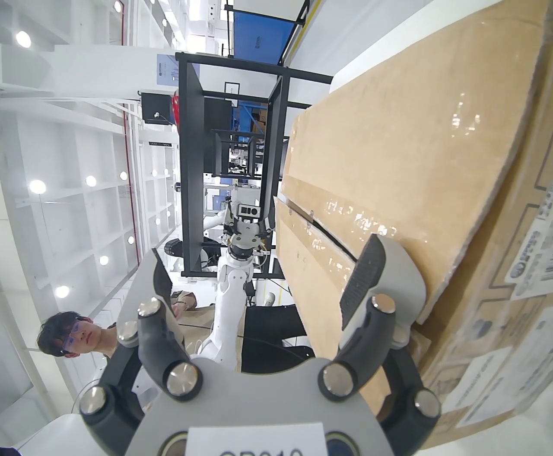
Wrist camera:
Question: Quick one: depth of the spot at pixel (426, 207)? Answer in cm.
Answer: 8.4 cm

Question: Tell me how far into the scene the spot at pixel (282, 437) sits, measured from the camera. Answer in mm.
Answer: 46 mm

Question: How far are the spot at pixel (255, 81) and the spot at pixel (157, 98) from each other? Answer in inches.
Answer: 60.4 in

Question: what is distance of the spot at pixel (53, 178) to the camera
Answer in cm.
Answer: 317.1 cm

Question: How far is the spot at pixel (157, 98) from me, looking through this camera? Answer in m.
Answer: 2.926 m

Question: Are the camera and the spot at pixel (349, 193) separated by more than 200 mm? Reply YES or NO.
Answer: NO

